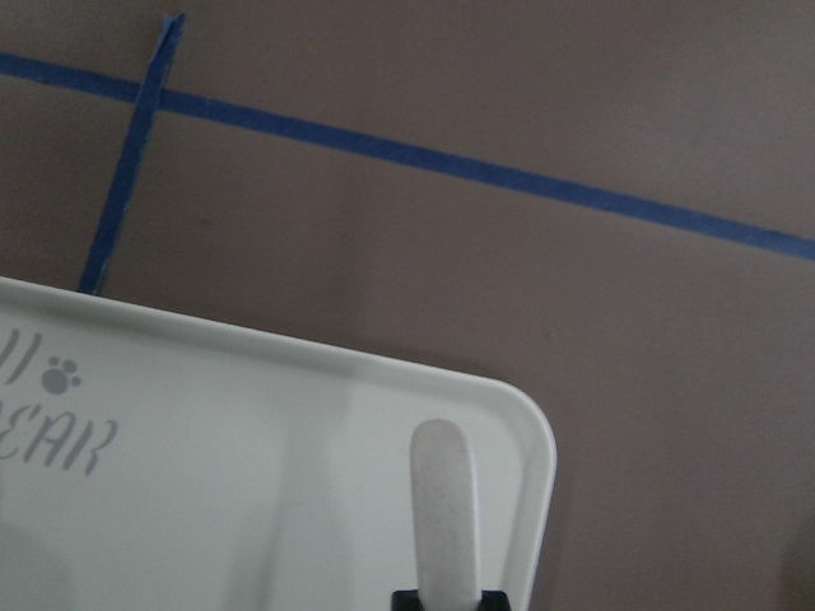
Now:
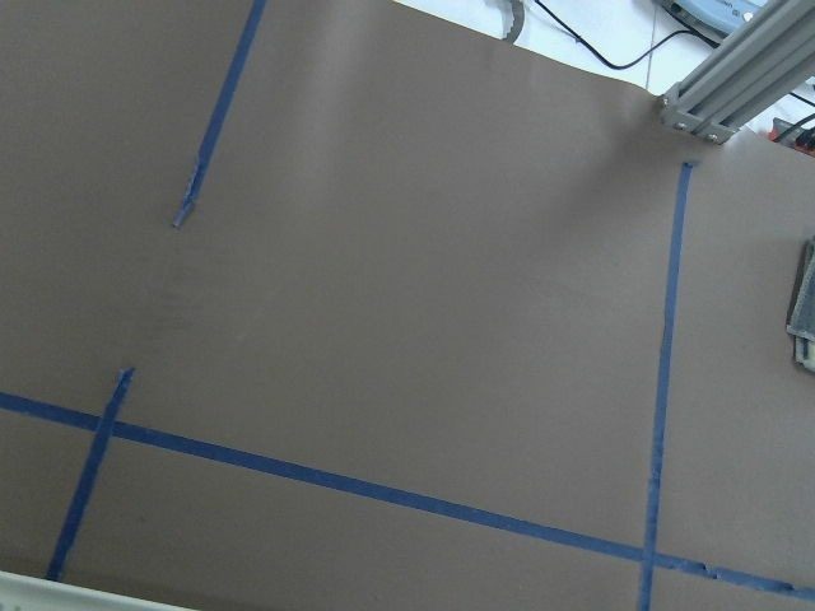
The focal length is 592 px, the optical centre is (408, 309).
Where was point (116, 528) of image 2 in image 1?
[171, 233]
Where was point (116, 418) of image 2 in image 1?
[163, 84]
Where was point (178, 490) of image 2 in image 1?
[254, 184]
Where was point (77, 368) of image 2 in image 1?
[104, 20]
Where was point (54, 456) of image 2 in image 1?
[80, 136]
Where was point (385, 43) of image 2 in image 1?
out of view
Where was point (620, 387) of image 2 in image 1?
out of view
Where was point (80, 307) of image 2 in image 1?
out of view
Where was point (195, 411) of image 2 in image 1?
[271, 77]
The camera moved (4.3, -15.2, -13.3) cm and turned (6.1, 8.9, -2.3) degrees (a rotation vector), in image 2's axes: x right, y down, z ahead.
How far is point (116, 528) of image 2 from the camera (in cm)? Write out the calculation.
Same point in image 1: (171, 233)
Lens distortion: small
Without the rotation = (171, 233) rotated by (-6.1, -8.9, 2.3) degrees = (61, 281)
Shift in y = 281 - 528 = -247 px
Pixels from centre = 281 - 309 = -28 px
Depth = (focal length * move down - pixels from centre * move ahead) / shift = (592 * (-15.2) - (-28) * (-13.3)) / (-247) = (-8998.4 - 372.4) / (-247) = -9370.8 / (-247) = 37.9 cm
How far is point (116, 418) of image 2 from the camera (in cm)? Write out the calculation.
Same point in image 1: (163, 84)
Lens distortion: small
Without the rotation = (163, 84) rotated by (-6.1, -8.9, 2.3) degrees = (67, 127)
Shift in y = 127 - 418 = -291 px
Pixels from centre = 127 - 309 = -182 px
Depth = (focal length * move down - pixels from centre * move ahead) / shift = (592 * (-15.2) - (-182) * (-13.3)) / (-291) = (-8998.4 - 2420.6) / (-291) = -11419 / (-291) = 39.2 cm
